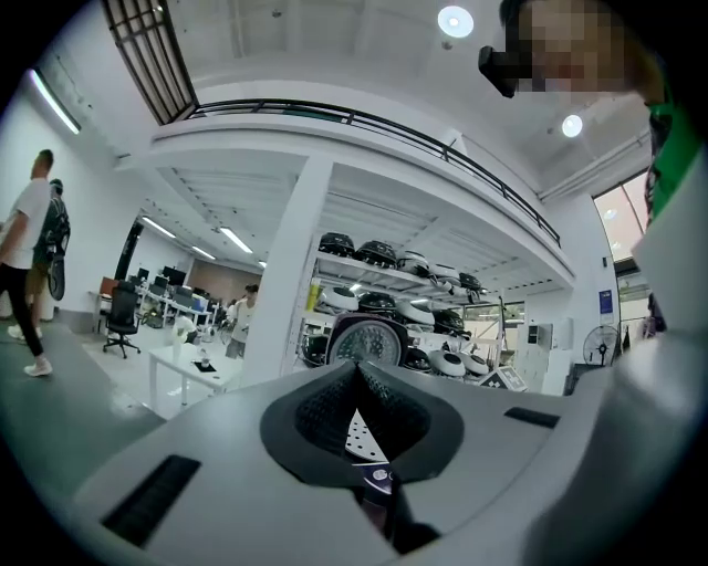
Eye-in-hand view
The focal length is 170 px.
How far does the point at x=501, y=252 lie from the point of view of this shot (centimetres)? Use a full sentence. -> The point at x=501, y=252 lies at roughly 238.0 cm from the camera.
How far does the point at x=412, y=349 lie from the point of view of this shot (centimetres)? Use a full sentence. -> The point at x=412, y=349 lies at roughly 138.6 cm from the camera.
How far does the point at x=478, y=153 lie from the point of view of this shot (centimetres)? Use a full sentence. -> The point at x=478, y=153 lies at roughly 246.5 cm from the camera.
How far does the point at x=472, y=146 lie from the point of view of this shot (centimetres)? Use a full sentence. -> The point at x=472, y=146 lies at roughly 246.9 cm from the camera.
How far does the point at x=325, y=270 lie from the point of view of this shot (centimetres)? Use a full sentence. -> The point at x=325, y=270 lies at roughly 162.0 cm from the camera.
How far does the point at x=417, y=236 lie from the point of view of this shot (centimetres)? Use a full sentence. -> The point at x=417, y=236 lies at roughly 253.0 cm from the camera.
